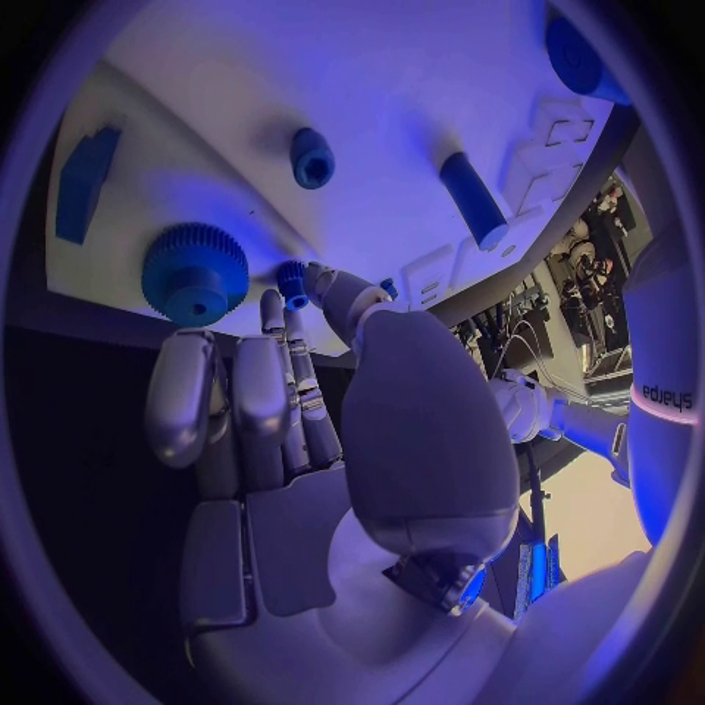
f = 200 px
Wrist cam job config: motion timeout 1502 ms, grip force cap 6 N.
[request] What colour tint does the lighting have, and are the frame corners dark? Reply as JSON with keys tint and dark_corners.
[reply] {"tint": "blue-purple", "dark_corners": true}
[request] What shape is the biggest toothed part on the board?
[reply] It's a round disc with teeth around its rim and a smaller round hub in the middle.
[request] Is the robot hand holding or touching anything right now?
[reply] Yes, the thumb and a finger are at the small blue toothed gear.
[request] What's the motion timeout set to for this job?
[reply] 1502 ms
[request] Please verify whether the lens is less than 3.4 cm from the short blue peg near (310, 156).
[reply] No
